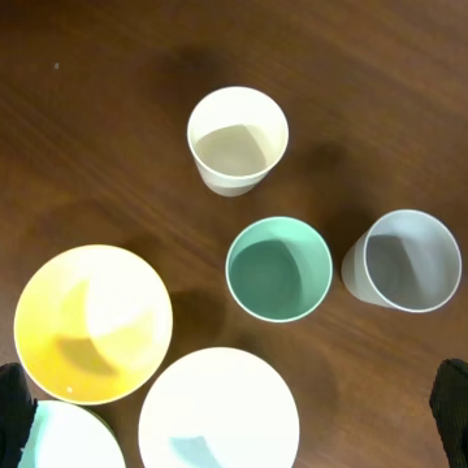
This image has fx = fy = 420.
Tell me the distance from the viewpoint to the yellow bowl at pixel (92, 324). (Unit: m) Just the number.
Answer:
0.367
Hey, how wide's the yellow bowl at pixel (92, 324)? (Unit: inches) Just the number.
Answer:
4.7
